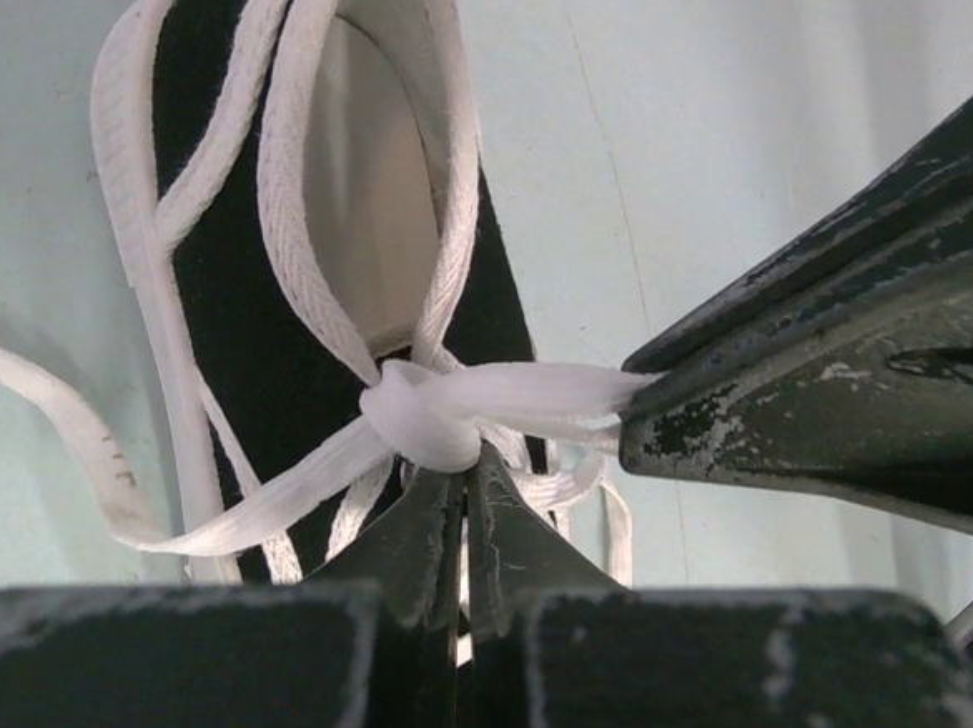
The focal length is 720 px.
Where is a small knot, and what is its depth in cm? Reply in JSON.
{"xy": [434, 441], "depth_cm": 11.7}
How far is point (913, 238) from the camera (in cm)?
7.6
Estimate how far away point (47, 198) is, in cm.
16.4
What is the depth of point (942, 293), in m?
0.072
